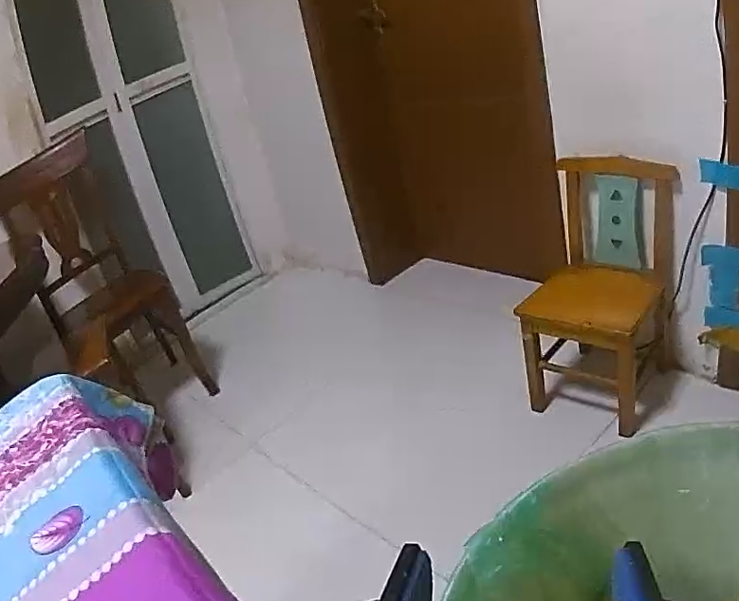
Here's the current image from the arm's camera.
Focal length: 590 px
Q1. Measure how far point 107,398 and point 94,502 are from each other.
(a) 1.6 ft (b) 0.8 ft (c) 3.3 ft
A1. b

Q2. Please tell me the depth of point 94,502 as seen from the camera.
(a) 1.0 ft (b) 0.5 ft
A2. a

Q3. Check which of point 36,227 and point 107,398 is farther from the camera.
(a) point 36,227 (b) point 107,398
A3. a

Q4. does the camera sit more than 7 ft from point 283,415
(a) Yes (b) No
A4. b

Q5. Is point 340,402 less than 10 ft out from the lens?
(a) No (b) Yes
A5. b

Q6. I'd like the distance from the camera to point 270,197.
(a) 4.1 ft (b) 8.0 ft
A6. b

